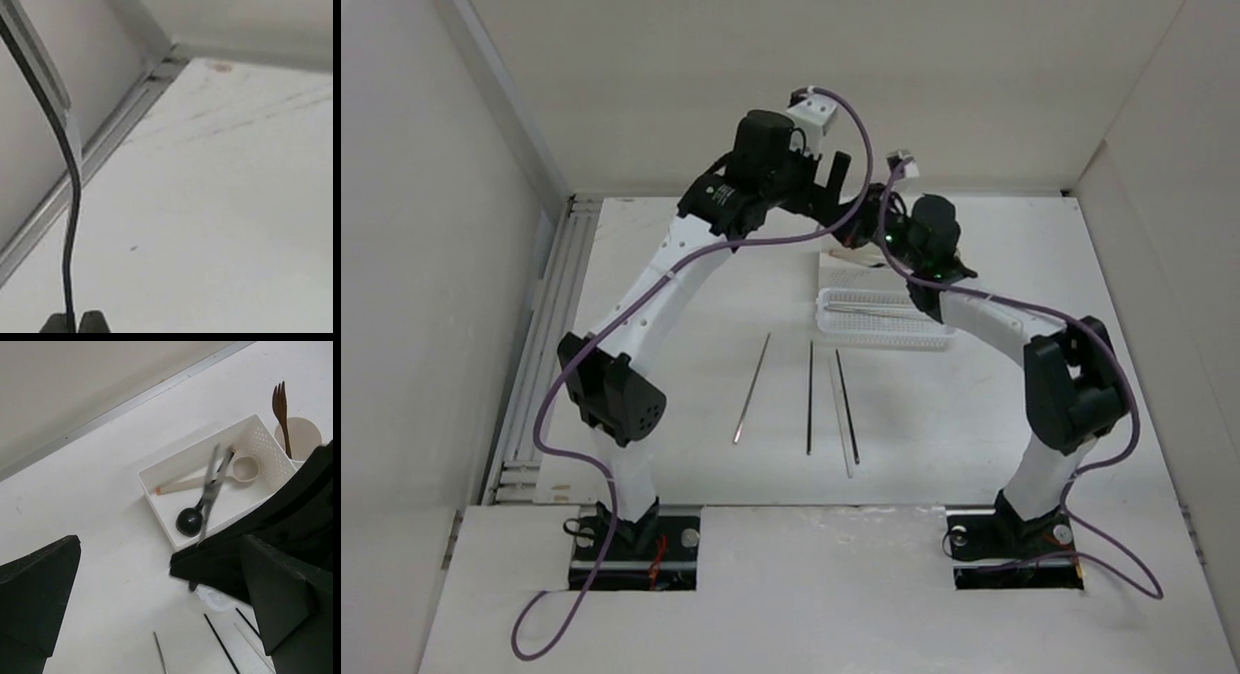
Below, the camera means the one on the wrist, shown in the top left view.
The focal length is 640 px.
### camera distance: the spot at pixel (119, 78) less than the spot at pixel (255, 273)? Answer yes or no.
no

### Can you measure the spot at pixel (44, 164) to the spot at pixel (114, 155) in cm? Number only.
16.7

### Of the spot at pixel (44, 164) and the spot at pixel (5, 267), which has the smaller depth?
spot at pixel (5, 267)

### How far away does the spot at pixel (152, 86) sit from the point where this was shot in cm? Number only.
77.9

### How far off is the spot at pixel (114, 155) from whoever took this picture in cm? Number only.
69.5

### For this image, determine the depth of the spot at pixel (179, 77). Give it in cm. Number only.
72.6

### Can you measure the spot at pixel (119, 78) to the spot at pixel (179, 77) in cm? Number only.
16.6

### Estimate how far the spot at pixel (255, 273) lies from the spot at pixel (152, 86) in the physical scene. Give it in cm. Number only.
35.6

